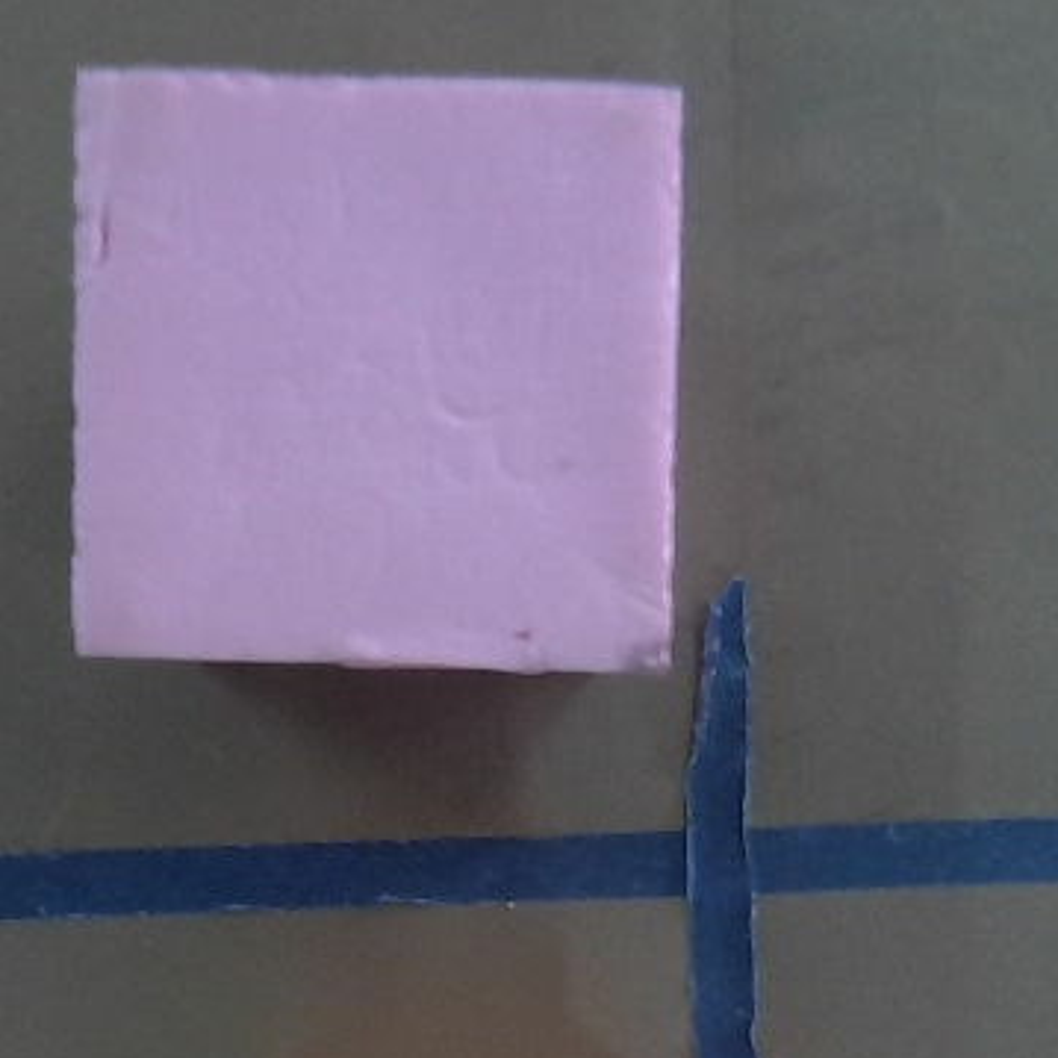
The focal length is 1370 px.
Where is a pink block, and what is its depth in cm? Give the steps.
Pixel: (381, 305)
Edge pixels: (74, 364), (672, 378)
Size in the image = √((672 − 74)² + (378 − 364)²) = 598 px
Physical size ≈ 6.2 cm
Depth = focal length × physical size / size in the image = 1370 × 6.2 / 598 = 14.2 cm
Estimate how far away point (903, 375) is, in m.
0.203
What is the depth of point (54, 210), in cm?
19.8
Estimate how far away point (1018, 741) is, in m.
0.204
